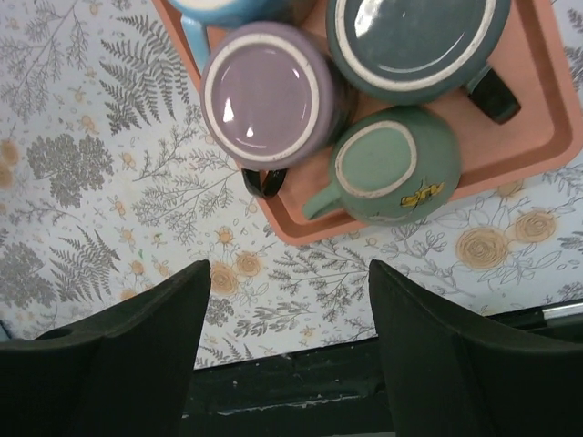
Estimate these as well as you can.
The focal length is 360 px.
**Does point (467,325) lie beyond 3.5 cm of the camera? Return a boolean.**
True

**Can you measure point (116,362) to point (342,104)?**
18.8 cm

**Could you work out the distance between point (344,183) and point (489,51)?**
9.8 cm

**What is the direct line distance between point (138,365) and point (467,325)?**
7.6 cm

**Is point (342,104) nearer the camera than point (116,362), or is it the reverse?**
Point (116,362)

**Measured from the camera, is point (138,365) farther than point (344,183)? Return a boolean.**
False

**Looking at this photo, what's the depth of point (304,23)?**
26.3 cm

